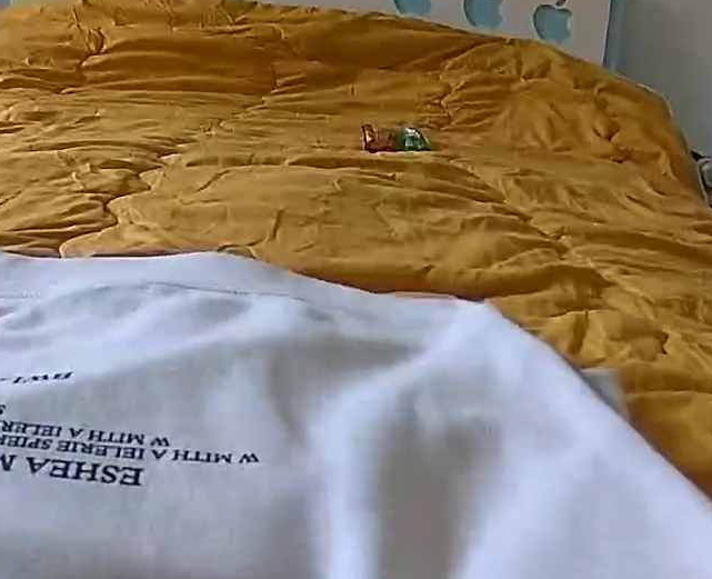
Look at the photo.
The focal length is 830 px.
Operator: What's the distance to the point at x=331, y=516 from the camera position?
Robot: 172 mm.
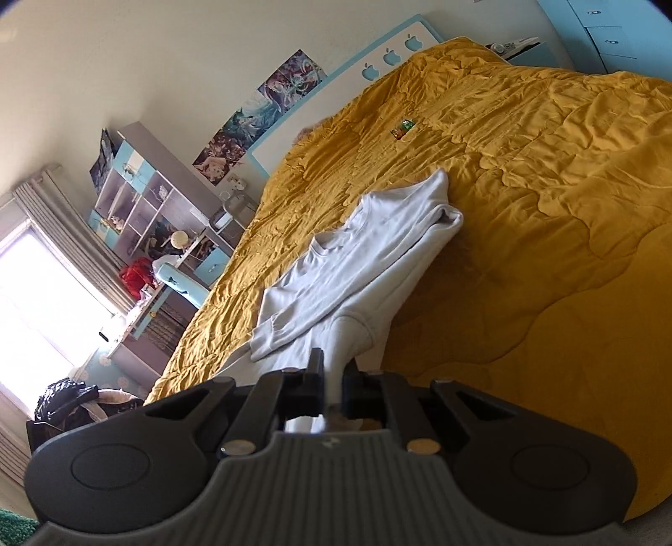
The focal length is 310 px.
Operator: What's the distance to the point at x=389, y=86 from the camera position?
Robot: 1429 mm.
